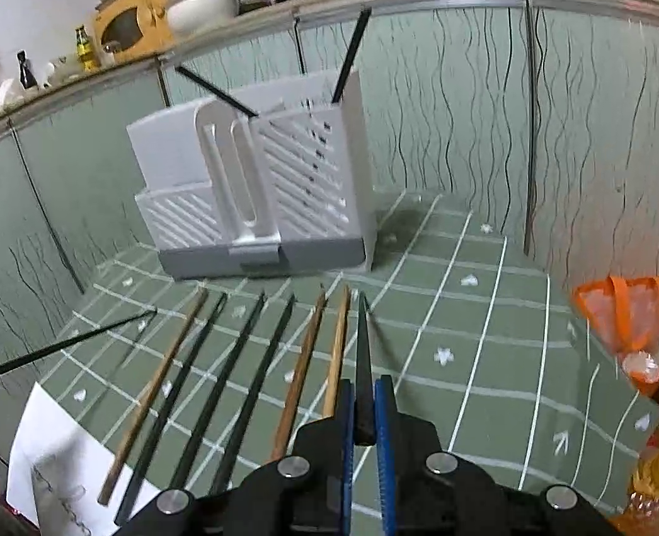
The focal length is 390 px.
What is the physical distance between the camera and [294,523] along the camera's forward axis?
0.06m

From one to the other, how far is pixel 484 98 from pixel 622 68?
26.0cm

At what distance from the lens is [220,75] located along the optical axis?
2.728ft

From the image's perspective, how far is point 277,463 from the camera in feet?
0.26

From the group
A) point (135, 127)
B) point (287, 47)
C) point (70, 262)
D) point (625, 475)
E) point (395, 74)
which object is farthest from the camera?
point (70, 262)

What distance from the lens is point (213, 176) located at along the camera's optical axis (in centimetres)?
34.9

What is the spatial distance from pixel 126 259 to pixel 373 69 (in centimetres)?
54.5

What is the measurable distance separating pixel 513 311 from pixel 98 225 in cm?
92.0

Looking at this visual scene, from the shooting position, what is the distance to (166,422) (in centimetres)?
26.1

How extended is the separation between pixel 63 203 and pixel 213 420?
0.77 m

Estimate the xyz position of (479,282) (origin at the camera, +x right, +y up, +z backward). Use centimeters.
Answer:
(13.4, -1.2, -33.1)

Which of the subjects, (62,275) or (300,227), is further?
(62,275)

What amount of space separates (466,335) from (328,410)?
119 millimetres

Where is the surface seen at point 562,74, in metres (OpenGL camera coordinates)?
(0.371, 0.330, -0.496)

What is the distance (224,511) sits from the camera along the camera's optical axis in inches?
2.72

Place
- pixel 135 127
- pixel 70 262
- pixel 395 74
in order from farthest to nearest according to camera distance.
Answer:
pixel 70 262 → pixel 395 74 → pixel 135 127

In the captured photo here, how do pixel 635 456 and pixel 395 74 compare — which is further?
pixel 395 74

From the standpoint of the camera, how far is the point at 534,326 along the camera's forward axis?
0.27 m

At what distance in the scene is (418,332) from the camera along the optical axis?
0.29 m

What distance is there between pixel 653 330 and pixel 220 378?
0.68m

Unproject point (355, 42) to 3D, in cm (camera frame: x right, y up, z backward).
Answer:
(1.4, 15.3, -23.1)

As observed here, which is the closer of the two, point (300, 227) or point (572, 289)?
point (300, 227)

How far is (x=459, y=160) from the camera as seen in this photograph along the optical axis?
693 mm
